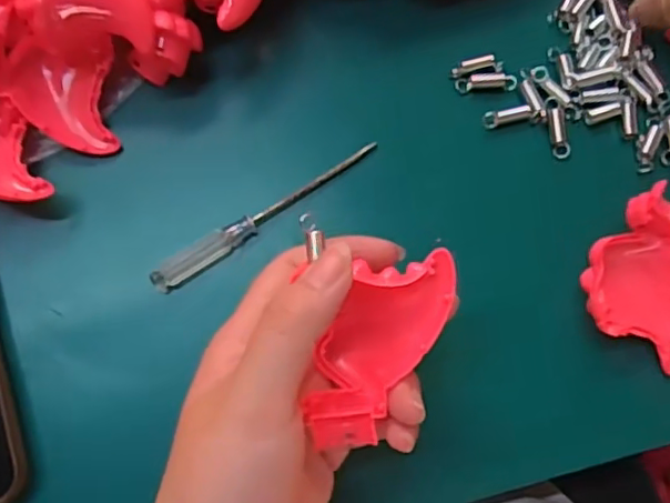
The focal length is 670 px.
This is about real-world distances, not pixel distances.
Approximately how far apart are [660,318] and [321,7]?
21.4 cm

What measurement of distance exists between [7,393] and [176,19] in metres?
0.179

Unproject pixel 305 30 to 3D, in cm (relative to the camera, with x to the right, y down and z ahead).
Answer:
(-1.5, -11.0, 34.0)

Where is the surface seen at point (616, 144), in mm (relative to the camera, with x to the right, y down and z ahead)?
(130, -49, 326)

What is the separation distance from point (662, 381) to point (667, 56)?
0.154 m

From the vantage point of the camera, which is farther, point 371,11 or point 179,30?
point 371,11

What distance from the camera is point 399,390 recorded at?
0.759ft

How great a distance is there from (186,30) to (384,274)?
14.4 cm

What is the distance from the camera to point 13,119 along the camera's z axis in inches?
11.69

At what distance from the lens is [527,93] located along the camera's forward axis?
32.3cm

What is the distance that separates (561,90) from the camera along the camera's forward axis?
1.062 feet

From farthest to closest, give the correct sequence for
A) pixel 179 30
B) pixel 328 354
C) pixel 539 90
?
pixel 539 90, pixel 179 30, pixel 328 354

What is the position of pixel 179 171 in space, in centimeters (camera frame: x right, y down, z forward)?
(-8.0, -4.1, 34.1)

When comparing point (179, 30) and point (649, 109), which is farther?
point (649, 109)

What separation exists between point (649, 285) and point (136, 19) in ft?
0.820

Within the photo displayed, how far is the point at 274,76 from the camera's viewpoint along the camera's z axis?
34.3 cm

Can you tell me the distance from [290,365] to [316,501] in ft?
0.224

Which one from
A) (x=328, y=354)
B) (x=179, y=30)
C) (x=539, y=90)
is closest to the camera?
(x=328, y=354)

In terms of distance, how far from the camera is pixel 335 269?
0.212 metres

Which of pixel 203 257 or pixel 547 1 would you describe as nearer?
pixel 203 257

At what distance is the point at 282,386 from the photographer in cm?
20.1

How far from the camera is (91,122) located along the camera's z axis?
308mm

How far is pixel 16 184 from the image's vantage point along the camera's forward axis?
0.286 metres
